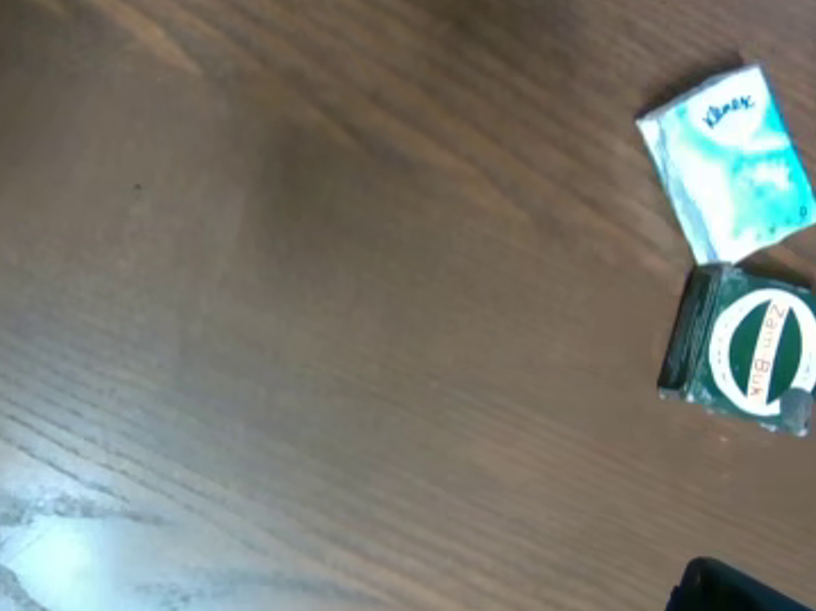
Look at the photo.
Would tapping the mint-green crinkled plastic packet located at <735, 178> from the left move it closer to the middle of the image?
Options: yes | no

no

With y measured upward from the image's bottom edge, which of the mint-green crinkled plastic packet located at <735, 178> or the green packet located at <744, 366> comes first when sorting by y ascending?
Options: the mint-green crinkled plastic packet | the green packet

the green packet

